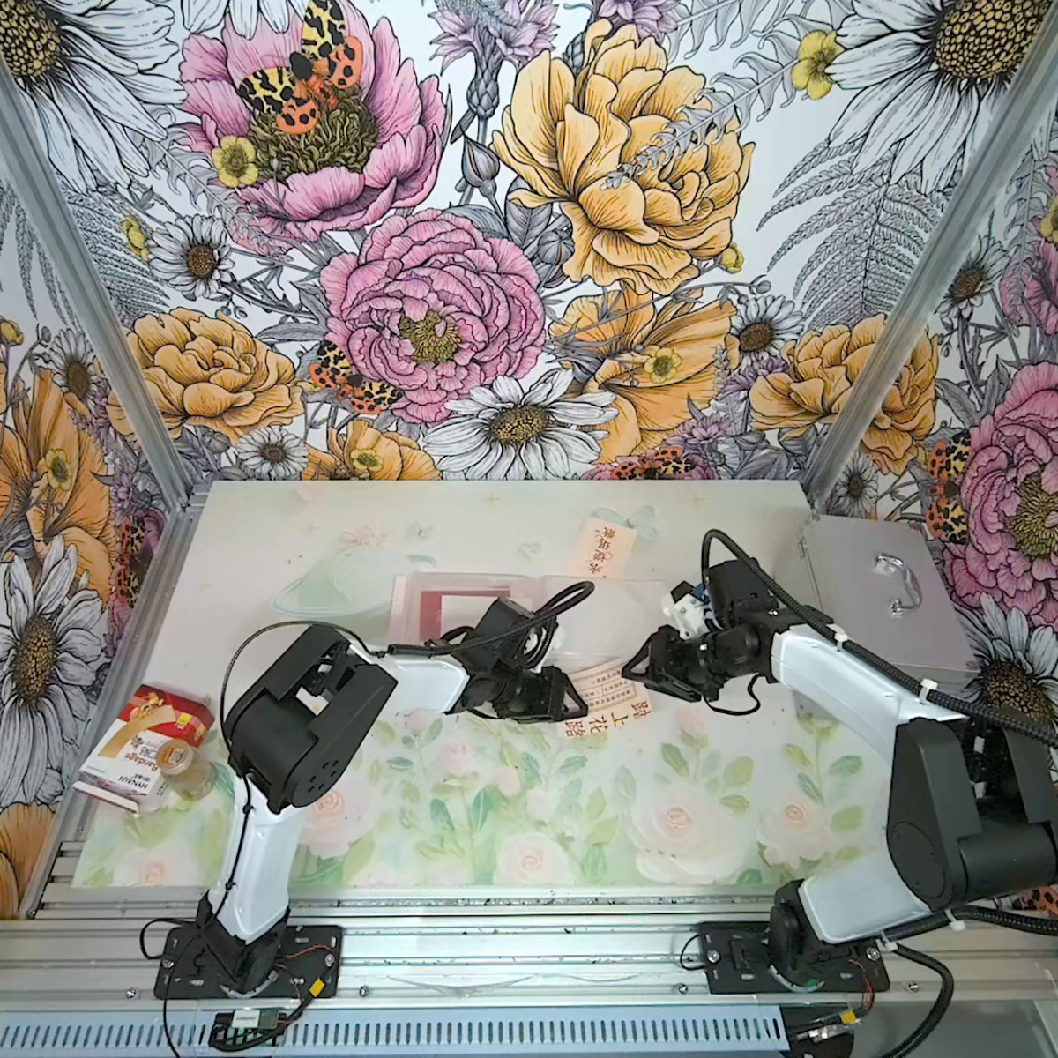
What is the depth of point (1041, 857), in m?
0.452
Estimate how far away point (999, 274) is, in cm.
85.6
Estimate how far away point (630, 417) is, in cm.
116.5
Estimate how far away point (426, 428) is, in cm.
117.9
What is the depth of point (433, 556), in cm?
114.6
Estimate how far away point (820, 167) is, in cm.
86.3
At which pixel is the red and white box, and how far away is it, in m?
(122, 769), 0.855 m
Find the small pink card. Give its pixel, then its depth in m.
(602, 548), 1.155 m
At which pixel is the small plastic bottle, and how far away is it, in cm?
(181, 771), 80.8 cm
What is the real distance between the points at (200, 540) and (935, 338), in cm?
120.1
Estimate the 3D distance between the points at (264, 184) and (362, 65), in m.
0.194
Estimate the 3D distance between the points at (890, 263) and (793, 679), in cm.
69.0
